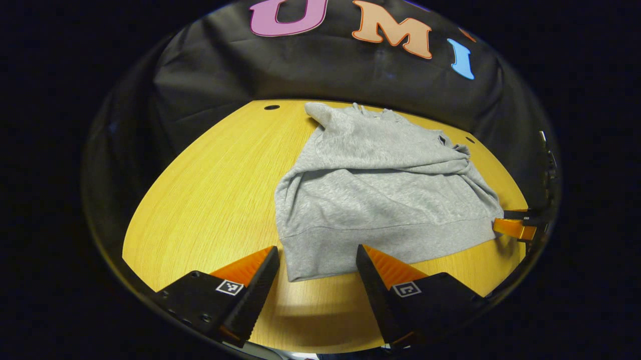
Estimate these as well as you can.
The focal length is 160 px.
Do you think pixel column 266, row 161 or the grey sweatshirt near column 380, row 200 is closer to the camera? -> The grey sweatshirt near column 380, row 200.
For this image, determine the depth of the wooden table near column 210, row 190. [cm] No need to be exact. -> 19 cm.
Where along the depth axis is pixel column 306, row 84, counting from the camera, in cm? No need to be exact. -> 47 cm.
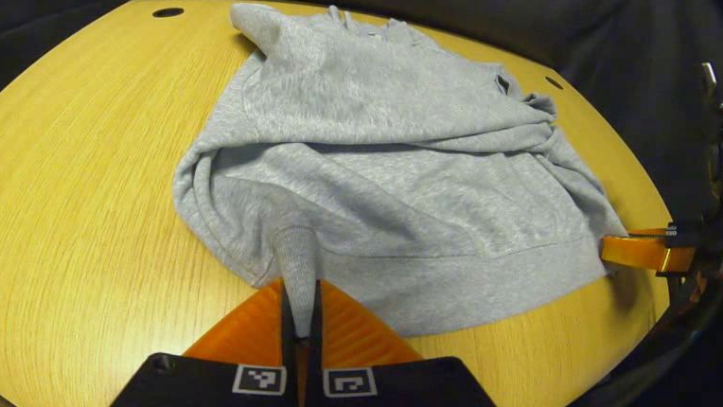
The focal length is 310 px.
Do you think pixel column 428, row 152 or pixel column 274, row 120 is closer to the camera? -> Pixel column 274, row 120.
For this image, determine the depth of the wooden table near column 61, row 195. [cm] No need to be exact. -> 12 cm.
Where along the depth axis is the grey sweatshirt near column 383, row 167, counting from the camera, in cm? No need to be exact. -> 21 cm.
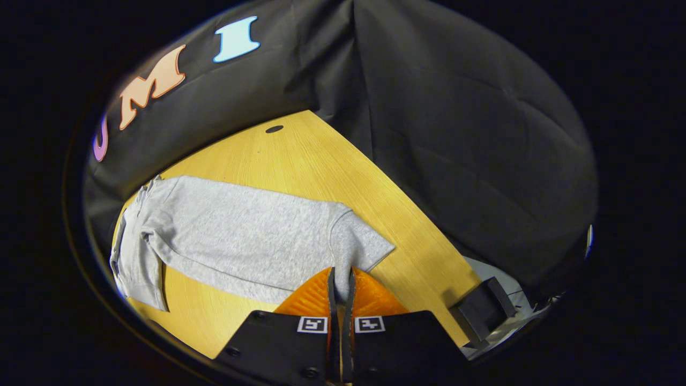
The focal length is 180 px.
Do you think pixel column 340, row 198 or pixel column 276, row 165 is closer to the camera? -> Pixel column 340, row 198.
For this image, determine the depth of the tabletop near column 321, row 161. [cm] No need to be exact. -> 29 cm.
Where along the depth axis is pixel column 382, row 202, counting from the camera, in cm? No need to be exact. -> 21 cm.
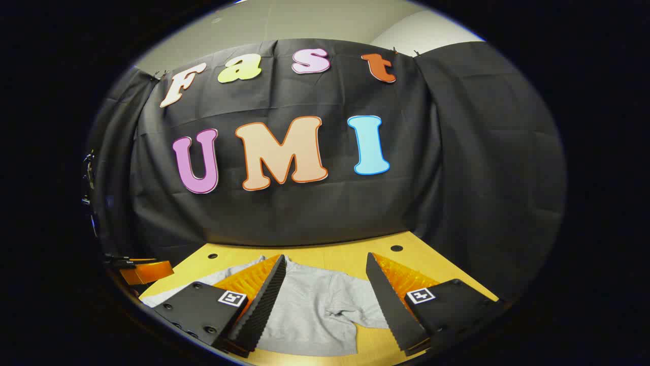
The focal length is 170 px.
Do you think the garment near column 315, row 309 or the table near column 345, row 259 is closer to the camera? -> The garment.
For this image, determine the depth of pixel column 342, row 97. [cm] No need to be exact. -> 66 cm.
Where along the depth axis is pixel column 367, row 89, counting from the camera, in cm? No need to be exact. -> 68 cm.
